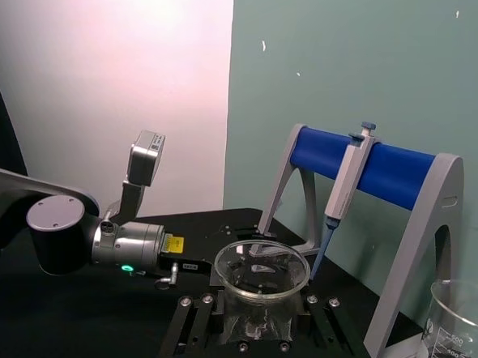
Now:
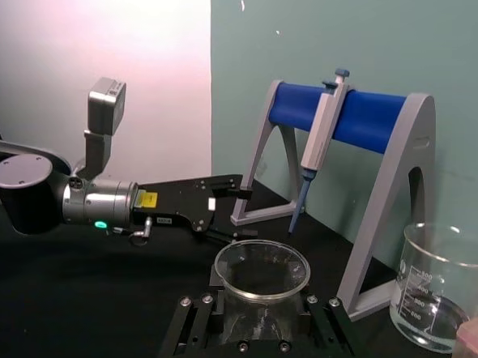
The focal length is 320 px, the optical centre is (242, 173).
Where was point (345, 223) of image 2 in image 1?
[363, 269]
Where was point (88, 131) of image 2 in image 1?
[127, 181]
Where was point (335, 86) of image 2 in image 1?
[362, 139]
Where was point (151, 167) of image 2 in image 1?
[164, 196]
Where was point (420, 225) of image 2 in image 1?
[445, 282]
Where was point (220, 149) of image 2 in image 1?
[234, 181]
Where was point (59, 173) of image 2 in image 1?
[90, 215]
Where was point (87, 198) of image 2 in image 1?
[117, 241]
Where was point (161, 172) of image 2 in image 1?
[174, 202]
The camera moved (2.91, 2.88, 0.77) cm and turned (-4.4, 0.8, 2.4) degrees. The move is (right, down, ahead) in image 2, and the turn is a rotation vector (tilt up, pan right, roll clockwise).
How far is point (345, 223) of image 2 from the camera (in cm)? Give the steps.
Match in image 1: (363, 269)
Lens distortion: small
With the camera's turn undone = (363, 269) rotated by (4.4, -0.8, -2.4) degrees = (359, 237)
Parallax in x = 359 - 345 = 14 px
Pixels from centre = 359 - 242 = 117 px
Depth = (focal length * move right - pixels from centre * move ahead) / parallax = (320 * 2.91 - 117 * 0.77) / 14 = (931.2 - 90.09) / 14 = 841.11 / 14 = 60.1 cm
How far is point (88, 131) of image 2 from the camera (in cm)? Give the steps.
Match in image 1: (127, 181)
Lens distortion: small
With the camera's turn undone = (127, 181) rotated by (4.4, -0.8, -2.4) degrees = (122, 161)
Parallax in x = 122 - 88 = 34 px
Pixels from centre = 122 - 242 = -120 px
Depth = (focal length * move right - pixels from centre * move ahead) / parallax = (320 * 2.91 - (-120) * 0.77) / 34 = (931.2 - (-92.4)) / 34 = 1023.6 / 34 = 30.1 cm
